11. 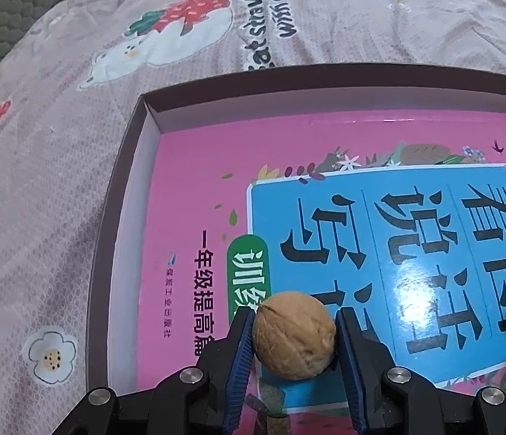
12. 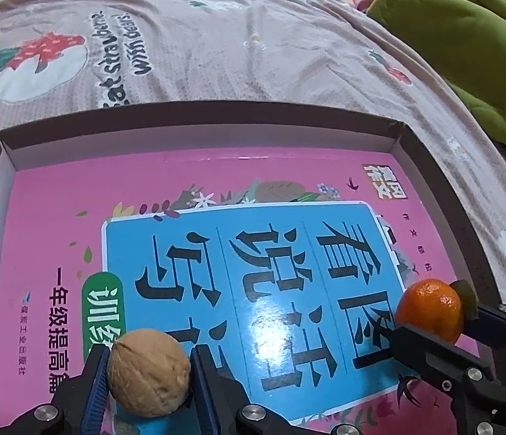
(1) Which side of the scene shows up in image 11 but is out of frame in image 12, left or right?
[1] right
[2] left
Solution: 2
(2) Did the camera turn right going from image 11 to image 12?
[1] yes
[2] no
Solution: 1
